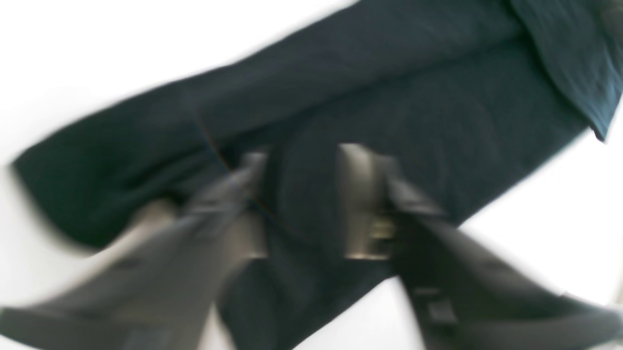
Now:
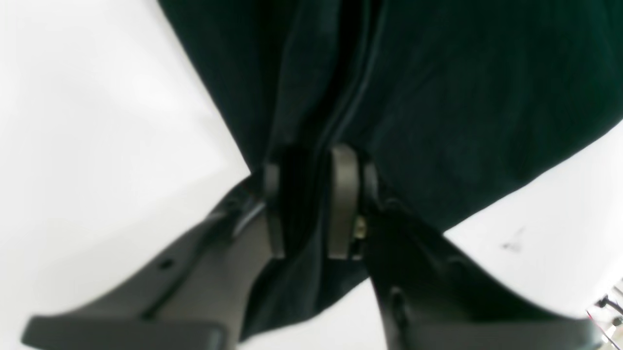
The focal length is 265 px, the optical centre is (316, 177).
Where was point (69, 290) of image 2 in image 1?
[44, 280]
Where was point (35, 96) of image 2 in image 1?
[97, 103]
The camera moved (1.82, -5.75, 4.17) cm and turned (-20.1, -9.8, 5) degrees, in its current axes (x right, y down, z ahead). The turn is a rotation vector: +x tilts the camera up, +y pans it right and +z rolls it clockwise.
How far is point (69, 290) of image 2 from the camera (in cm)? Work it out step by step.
Match in image 1: (44, 280)
Lens distortion: too large to triangulate
Depth by eye ~ 16.3 cm
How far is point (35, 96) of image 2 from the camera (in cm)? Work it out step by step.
Match in image 1: (97, 103)
Lens distortion: too large to triangulate
Depth by eye ~ 12.9 cm
